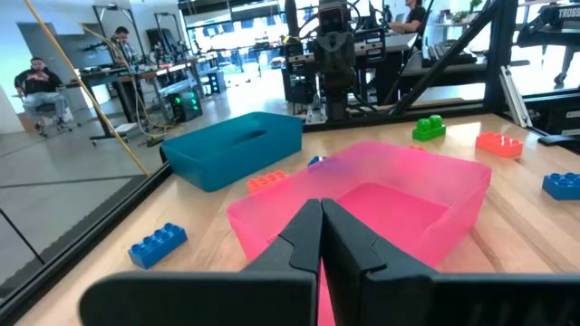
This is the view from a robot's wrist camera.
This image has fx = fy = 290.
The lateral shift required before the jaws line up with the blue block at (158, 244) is 0.18m to the left.
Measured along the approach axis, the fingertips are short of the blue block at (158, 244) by 0.21m.
